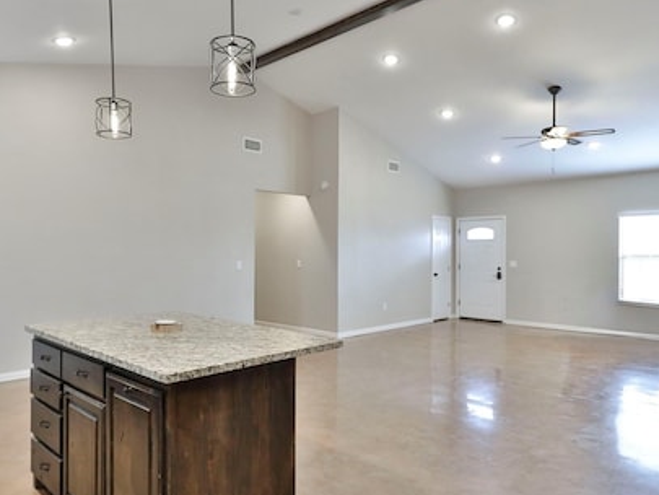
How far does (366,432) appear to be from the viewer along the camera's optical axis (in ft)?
12.4

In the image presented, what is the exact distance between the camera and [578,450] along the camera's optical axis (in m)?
3.53

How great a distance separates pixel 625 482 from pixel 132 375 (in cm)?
288

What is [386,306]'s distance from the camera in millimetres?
8418

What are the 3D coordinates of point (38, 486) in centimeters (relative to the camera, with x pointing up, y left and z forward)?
(-135, 165, 280)

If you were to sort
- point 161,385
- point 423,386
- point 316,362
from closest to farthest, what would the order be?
point 161,385 < point 423,386 < point 316,362

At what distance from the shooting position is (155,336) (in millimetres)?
2431

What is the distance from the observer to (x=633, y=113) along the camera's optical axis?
6.19 m

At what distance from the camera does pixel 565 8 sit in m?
4.65

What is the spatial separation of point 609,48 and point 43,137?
18.8ft

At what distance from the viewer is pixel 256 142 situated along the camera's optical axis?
704 cm

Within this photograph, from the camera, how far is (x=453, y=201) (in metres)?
10.1

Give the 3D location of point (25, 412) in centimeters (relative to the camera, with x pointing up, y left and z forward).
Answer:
(-137, 252, 410)

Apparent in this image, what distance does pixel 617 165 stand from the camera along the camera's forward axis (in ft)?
25.7

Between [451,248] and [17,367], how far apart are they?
7.60m

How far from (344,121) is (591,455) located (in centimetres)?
549

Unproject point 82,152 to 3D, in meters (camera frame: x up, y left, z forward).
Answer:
(1.03, 2.68, 5.43)

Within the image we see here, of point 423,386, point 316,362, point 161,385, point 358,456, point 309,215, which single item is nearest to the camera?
point 161,385

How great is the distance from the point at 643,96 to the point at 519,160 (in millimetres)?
2364

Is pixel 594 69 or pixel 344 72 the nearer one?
pixel 594 69

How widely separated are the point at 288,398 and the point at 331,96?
5732 mm

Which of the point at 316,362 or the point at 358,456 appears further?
the point at 316,362

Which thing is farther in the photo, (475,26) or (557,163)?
(557,163)
